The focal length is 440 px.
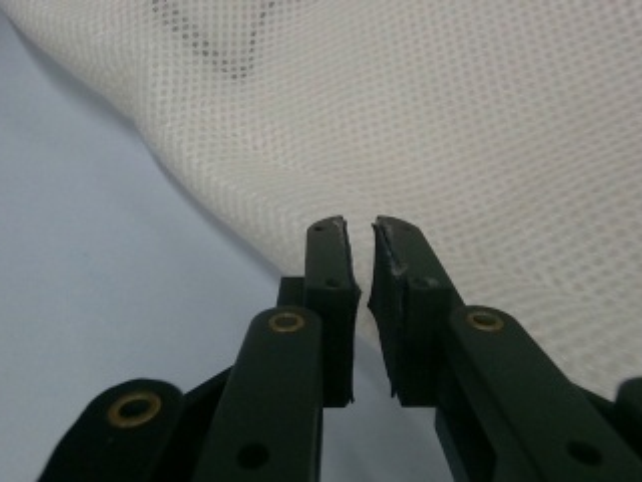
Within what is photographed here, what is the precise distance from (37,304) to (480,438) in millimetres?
181

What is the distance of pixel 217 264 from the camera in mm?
166

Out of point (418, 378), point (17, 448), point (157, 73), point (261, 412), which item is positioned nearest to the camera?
point (261, 412)

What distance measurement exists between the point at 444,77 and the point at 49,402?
19.6cm

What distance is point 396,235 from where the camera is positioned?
9.6cm

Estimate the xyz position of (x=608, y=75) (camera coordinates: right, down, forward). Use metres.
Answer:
(0.108, -0.062, 0.159)

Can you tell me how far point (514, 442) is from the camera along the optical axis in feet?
0.163

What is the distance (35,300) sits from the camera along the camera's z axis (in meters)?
0.181

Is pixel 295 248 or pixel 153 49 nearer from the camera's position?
pixel 295 248

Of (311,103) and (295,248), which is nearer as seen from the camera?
(295,248)

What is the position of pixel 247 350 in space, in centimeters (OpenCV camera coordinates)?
(-1.1, 1.7, 6.7)

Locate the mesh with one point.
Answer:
(512, 129)

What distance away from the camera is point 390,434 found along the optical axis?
0.128 m

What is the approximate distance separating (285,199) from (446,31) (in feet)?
0.334

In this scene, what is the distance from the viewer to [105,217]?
0.621 ft

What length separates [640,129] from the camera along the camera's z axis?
14.5cm

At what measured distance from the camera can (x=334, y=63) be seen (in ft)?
0.636

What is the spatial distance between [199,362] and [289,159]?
85 mm
